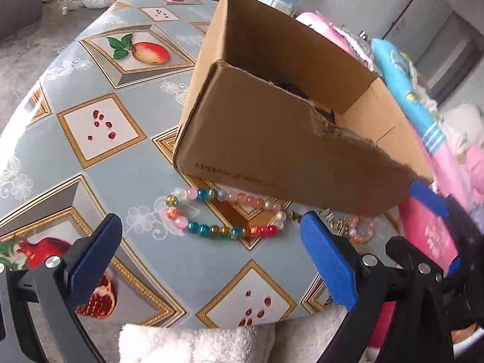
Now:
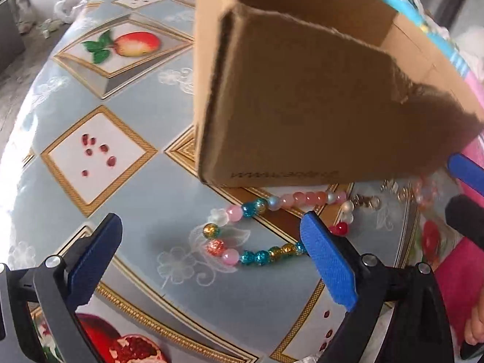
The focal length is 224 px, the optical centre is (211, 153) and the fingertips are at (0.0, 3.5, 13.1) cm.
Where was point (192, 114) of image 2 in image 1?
[179, 119]
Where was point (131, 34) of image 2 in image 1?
[148, 43]
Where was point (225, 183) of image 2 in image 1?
[190, 170]
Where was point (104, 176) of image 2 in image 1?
[104, 144]
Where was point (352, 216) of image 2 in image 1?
[282, 224]
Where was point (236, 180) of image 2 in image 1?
[198, 170]
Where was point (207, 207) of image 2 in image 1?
[172, 186]
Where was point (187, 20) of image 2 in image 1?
[195, 45]
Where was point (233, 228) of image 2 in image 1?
[188, 204]
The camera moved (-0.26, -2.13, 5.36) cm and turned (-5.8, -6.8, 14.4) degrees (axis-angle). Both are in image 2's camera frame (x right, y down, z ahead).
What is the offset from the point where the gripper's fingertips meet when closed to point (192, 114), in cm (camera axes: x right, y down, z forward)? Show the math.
Match in image 1: (179, 119)
Lens distortion: small
With the camera's turn undone = (179, 119) rotated by (5.8, 6.8, -14.4) degrees = (195, 102)
Parallax in y = 102 - 114 = -12 px
Pixels from centre = 102 - 153 = -51 px
Depth = (focal length · move down - pixels from centre · move ahead) / parallax = (224 · (-2.13) - (-51) · 5.36) / (-12) = (-477.12 - (-273.36)) / (-12) = -203.76 / (-12) = 17.0 cm
Right of the camera = (x - centre x) · depth / focal length = (192 - 211) · 17.0 / 224 = -1.4 cm
Down from the camera = (y - centre y) · depth / focal length = (114 - 153) · 17.0 / 224 = -3.0 cm
From the fingertips = (right, down, depth) - fingertips = (-1.4, -3.0, 17.0) - (0.0, 3.5, 13.1) = (-1.4, -6.5, 3.9) cm
Between the fingers? no
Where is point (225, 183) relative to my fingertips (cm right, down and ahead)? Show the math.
Match in image 1: (190, 170)
Lens distortion: small
With the camera's turn undone = (190, 170) rotated by (5.8, 6.8, -14.4) degrees = (218, 149)
Parallax in y = 149 - 183 = -34 px
Pixels from centre = 149 - 153 = -4 px
Depth = (focal length · move down - pixels from centre · move ahead) / parallax = (224 · (-2.13) - (-4) · 5.36) / (-34) = (-477.12 - (-21.44)) / (-34) = -455.68 / (-34) = 13.4 cm
Right of the camera = (x - centre x) · depth / focal length = (225 - 211) · 13.4 / 224 = 0.8 cm
Down from the camera = (y - centre y) · depth / focal length = (183 - 153) · 13.4 / 224 = 1.8 cm
From the fingertips = (right, down, depth) - fingertips = (0.8, 1.8, 13.4) - (0.0, 3.5, 13.1) = (0.8, -1.7, 0.3) cm
Between the fingers? maybe
